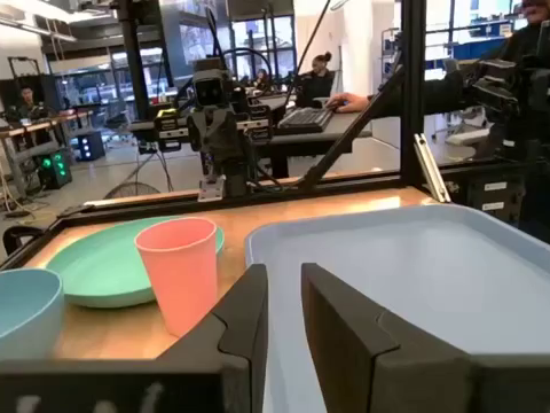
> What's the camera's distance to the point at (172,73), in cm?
Looks like 110.7 centimeters.
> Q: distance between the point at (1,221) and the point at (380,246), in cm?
About 371.9 centimeters.
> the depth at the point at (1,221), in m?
About 3.159 meters.
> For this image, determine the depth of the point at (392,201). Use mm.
Somewhere near 697 millimeters.
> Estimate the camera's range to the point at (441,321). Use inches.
It's about 14.3 inches away.
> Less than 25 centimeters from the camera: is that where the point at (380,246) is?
Nope.
